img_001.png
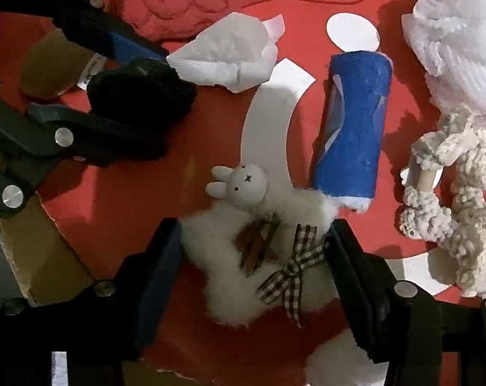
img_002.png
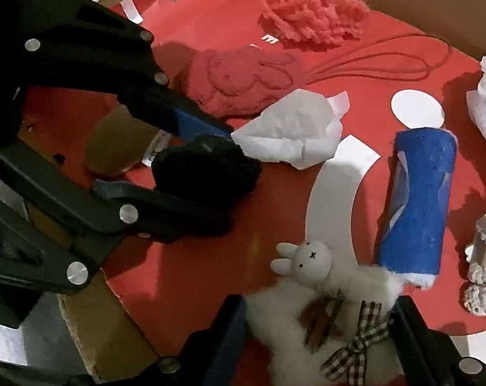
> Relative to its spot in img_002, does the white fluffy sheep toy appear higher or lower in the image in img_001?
Higher.
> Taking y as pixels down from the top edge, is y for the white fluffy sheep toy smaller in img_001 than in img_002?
Yes.
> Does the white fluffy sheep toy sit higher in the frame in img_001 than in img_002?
Yes.
